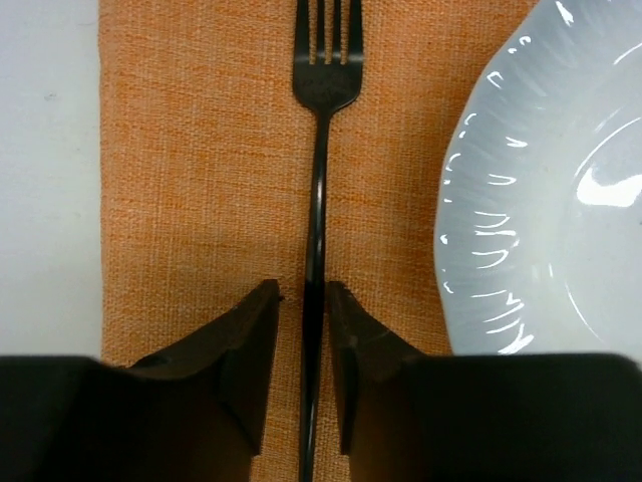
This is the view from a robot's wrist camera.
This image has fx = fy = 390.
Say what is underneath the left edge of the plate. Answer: The left edge of the plate is over an orange woven cloth.
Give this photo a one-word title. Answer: Fork
I want to know how far pixel (x=233, y=304) is from the camera. (in millimetres) Roughly is fine. Just the number. Answer: 151
Work out how far pixel (x=327, y=18) is from the camera's viewpoint. (in millimetres) Roughly is fine. Just the number. Answer: 147
How far back from the lens is the placemat located at (x=201, y=151) (millimetres)? Roughly is fine. Just the number. Answer: 148
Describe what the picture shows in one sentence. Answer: A black fork lies on an orange woven cloth beside a shiny white plate, with the dark jaws of a gripper on either side of the fork's handle.
